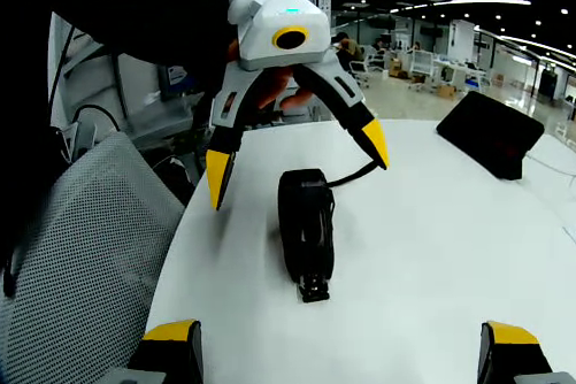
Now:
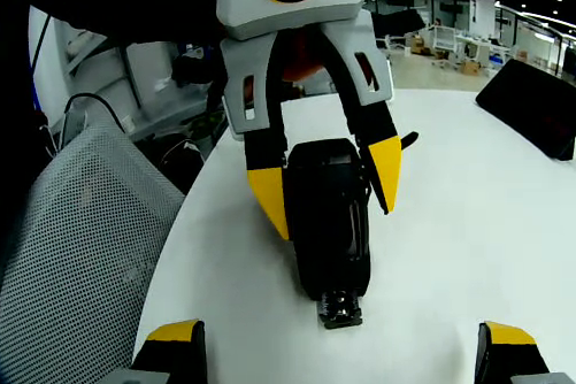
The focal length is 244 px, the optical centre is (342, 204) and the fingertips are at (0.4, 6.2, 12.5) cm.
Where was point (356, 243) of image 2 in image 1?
[324, 239]
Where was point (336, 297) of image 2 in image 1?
[310, 278]
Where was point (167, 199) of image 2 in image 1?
[168, 209]
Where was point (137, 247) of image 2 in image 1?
[141, 251]
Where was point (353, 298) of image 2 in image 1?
[322, 279]
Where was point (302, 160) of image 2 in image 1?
[287, 183]
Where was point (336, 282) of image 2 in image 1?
[311, 268]
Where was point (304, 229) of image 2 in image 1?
[289, 229]
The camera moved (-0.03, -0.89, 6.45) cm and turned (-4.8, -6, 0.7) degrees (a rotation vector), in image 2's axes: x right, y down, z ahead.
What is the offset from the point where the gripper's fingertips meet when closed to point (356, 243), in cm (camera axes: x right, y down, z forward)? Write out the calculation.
Match in image 1: (324, 239)
Lens distortion: small
Corrected for the turn = (324, 239) rotated by (4.8, 6, -0.7) degrees = (350, 218)
Parallax in y = 218 - 243 = -25 px
Pixels from centre = 218 - 204 = 14 px
Depth = (focal length * move down - pixels from centre * move ahead) / parallax = (244 * (-0.89) - 14 * 6.45) / (-25) = (-217.16 - 90.3) / (-25) = -307.46 / (-25) = 12.3 cm
Right of the camera = (x - centre x) * depth / focal length = (356 - 342) * 12.3 / 244 = 0.7 cm
Down from the camera = (y - centre y) * depth / focal length = (243 - 204) * 12.3 / 244 = 2.0 cm
Offset = (right, down, depth) - fingertips = (0.7, 2.0, 12.3) - (0.4, 6.2, 12.5) = (0.3, -4.2, -0.2) cm
Would closing now pinch that exact spot? no
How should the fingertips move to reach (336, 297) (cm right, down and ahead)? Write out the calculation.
Match in image 1: (310, 278)
Lens distortion: small
Corrected for the turn = (310, 278) rotated by (4.8, 6, -0.7) degrees = (337, 256)
Parallax in y = 256 - 297 = -41 px
Pixels from centre = 256 - 204 = 52 px
Depth = (focal length * move down - pixels from centre * move ahead) / parallax = (244 * (-0.89) - 52 * 6.45) / (-41) = (-217.16 - 335.4) / (-41) = -552.56 / (-41) = 13.5 cm
Right of the camera ~ -0.4 cm
Down from the camera ~ 5.4 cm
Offset = (right, down, depth) - fingertips = (-0.4, 5.4, 13.5) - (0.4, 6.2, 12.5) = (-0.8, -0.8, 1.0) cm
Would closing now pinch that exact spot? maybe
